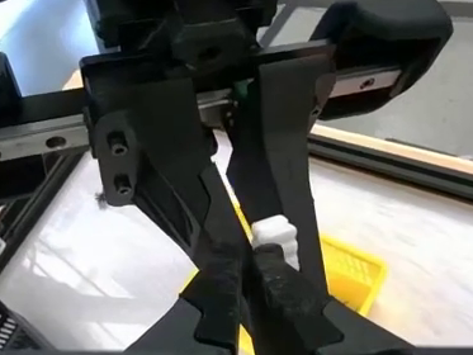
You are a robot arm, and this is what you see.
how far is the yellow basket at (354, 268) in front of gripper along the direction its pointing
[mm] Leave out the unit. 210
The yellow basket, relative to the gripper: left side or right side? right
